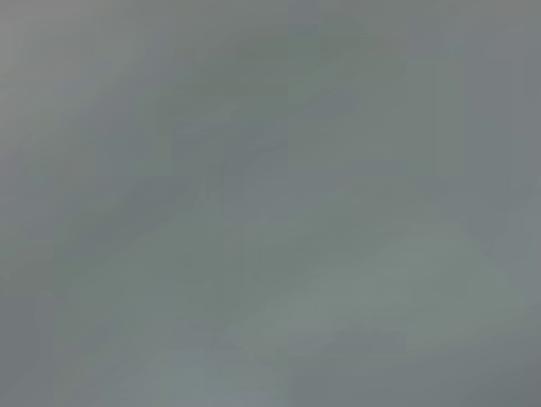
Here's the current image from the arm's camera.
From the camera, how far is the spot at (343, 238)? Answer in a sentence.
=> The camera is 0.228 metres from the spot at (343, 238).
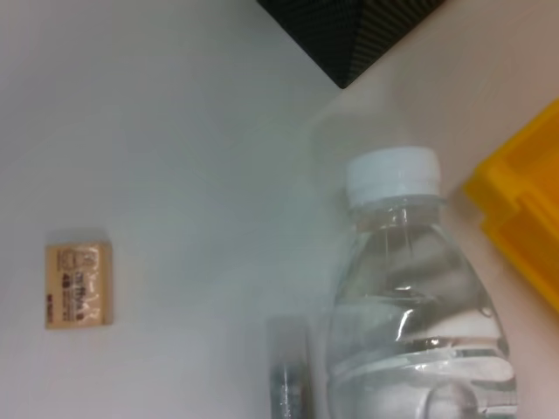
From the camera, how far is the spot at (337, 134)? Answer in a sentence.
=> The camera is 0.218 metres from the spot at (337, 134).
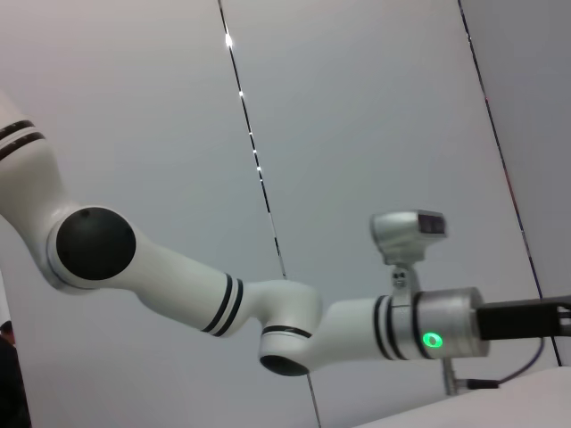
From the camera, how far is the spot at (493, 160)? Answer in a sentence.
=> The camera is 0.920 metres from the spot at (493, 160).
